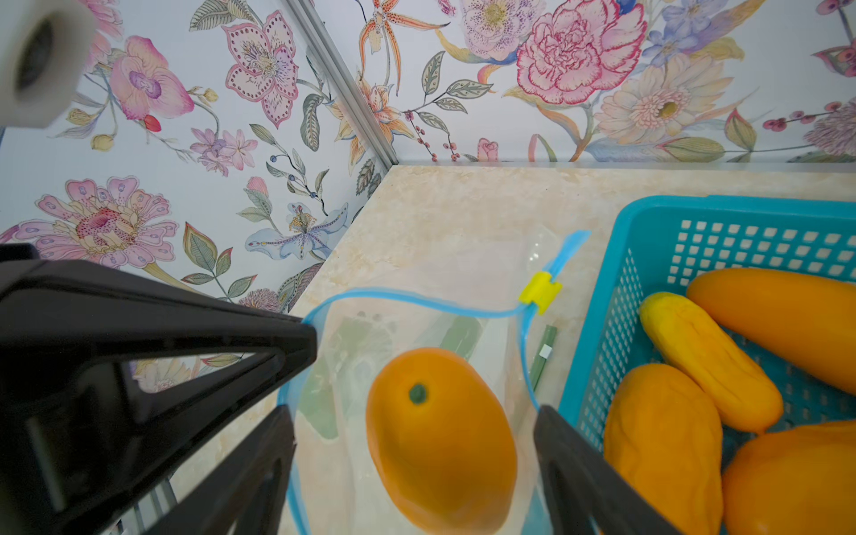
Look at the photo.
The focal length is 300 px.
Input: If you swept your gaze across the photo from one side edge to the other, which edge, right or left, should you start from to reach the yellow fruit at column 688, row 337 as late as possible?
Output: left
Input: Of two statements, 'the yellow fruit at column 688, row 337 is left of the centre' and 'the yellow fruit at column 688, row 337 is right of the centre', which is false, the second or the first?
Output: the first
